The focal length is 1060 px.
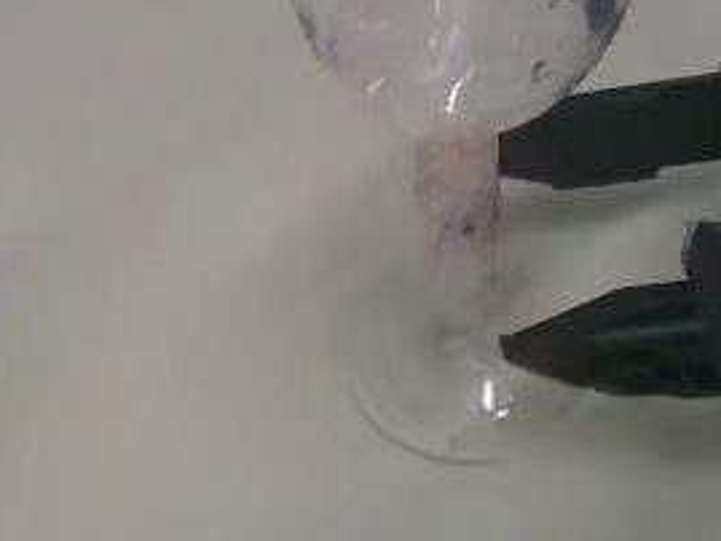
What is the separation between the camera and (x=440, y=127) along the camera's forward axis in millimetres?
212

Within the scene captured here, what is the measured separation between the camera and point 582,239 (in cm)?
32.1

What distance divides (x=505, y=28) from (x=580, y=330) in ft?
0.290

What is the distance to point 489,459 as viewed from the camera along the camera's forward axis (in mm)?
268

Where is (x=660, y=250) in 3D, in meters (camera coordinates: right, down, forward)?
(0.085, -0.006, 0.314)

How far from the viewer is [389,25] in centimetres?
19.5

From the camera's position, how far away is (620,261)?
31.3 cm

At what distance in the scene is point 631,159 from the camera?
0.304m

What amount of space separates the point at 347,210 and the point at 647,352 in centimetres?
12.0

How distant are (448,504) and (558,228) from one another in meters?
0.100

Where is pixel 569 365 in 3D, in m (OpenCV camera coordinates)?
(0.049, 0.022, 0.262)

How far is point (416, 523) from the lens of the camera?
0.258m

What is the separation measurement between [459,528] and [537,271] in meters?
0.086

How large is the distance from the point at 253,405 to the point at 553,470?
0.257 feet

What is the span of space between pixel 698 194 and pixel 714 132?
0.032 meters

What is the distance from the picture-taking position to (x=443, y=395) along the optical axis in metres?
0.284

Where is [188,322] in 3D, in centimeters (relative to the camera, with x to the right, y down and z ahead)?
(-5.0, 1.5, 31.1)

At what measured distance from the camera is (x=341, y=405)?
0.285m
